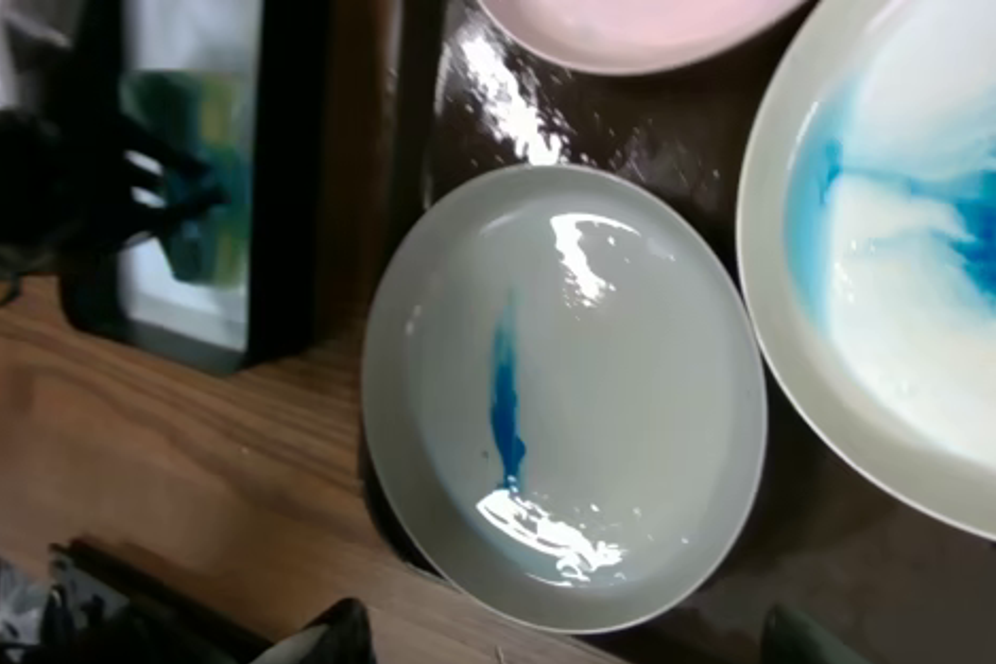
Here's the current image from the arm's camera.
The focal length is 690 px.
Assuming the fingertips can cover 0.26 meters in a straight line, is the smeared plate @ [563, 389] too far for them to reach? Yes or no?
No.

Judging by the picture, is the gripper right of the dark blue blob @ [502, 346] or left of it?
right

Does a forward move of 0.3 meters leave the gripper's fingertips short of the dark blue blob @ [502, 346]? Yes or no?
No.

